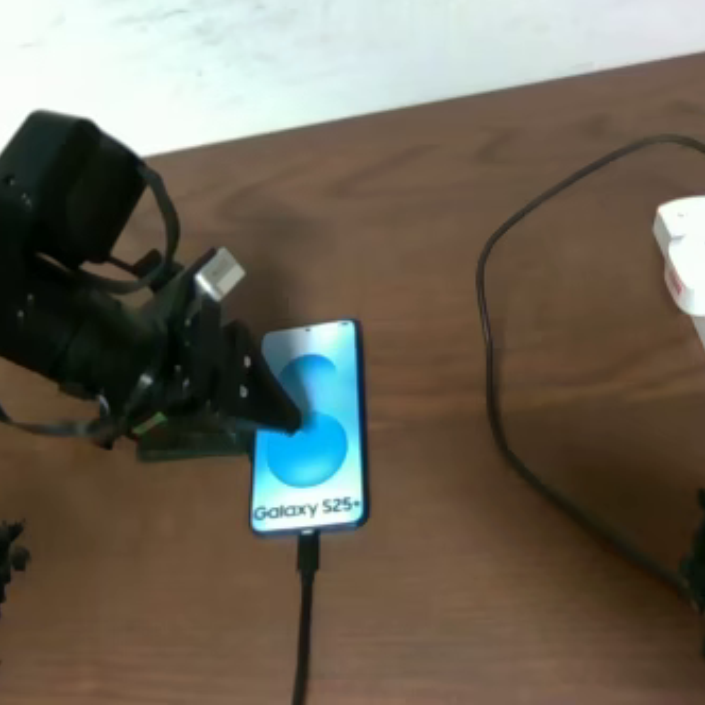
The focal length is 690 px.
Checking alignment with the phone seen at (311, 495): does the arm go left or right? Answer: left
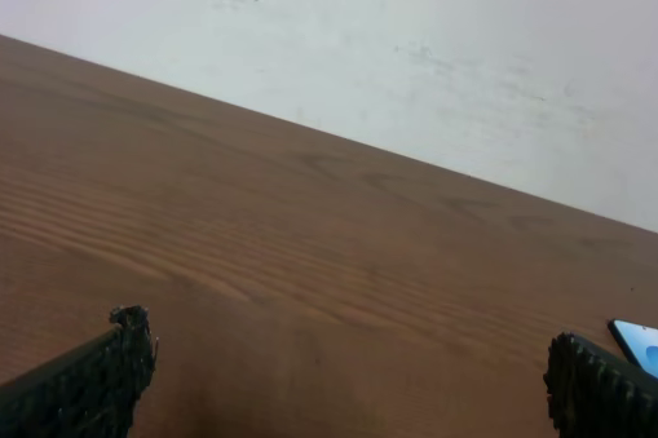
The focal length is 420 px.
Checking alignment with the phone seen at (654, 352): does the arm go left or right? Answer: right
